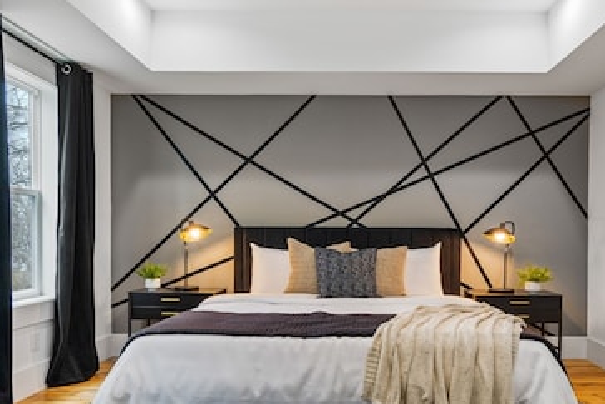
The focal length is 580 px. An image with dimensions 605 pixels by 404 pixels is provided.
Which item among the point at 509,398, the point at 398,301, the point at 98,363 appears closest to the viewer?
the point at 509,398

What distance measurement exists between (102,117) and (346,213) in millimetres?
2287

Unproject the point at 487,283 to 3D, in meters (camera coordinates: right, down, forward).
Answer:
(1.67, 0.73, 5.05)

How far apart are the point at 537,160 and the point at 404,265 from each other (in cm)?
169

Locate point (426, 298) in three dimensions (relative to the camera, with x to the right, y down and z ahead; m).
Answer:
(0.90, 0.70, 4.12)

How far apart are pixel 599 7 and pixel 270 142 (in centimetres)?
287

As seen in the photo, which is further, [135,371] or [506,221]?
[506,221]

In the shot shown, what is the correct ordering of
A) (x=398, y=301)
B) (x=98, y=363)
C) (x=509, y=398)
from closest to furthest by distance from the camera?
1. (x=509, y=398)
2. (x=398, y=301)
3. (x=98, y=363)

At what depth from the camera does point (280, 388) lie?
2.67 m

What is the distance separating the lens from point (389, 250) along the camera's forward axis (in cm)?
454

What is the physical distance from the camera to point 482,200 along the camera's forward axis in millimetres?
5121

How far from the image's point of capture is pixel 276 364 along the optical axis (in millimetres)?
2687

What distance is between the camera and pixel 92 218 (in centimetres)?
467

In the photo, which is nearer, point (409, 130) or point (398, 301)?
point (398, 301)

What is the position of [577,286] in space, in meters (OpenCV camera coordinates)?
(2.47, 0.76, 4.98)

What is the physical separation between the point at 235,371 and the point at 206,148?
2.99m

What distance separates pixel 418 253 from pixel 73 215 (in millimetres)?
2646

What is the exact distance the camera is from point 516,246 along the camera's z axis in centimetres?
506

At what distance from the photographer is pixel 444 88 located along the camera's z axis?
16.0 ft

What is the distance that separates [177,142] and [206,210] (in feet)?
2.21

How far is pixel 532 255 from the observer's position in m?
5.04

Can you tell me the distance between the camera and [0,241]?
345 centimetres

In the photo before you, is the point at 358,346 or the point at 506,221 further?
the point at 506,221
